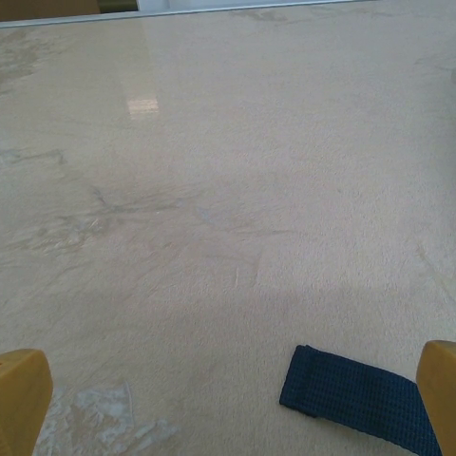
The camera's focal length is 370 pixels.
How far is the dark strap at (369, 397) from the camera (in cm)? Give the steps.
True size ≈ 2.4 cm
Edge pixels: (358, 430), (379, 369)
Apparent size = sqrt((379 - 358)^2 + (430 - 369)^2) = 65 px
Distance from the camera = focal length * true size / apparent size = 370 * 2.4 / 65 = 13.7 cm
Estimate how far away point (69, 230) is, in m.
0.20
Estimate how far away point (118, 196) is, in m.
0.21
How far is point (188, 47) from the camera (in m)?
0.32
